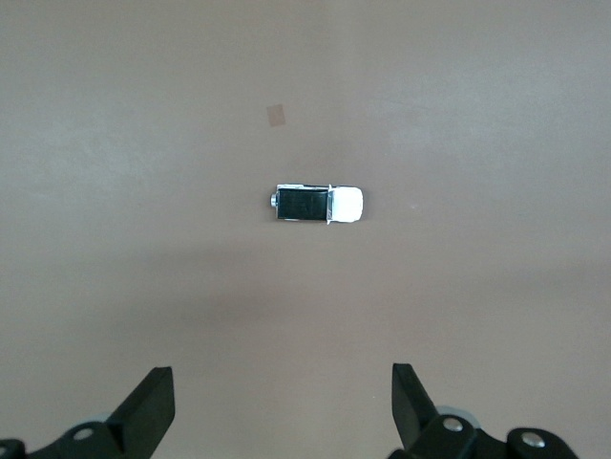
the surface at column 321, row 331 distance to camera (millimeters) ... 599
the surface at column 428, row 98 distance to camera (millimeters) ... 537
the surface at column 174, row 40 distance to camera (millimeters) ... 537
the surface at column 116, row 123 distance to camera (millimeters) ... 559
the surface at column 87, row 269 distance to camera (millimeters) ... 597
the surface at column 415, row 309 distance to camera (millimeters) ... 588
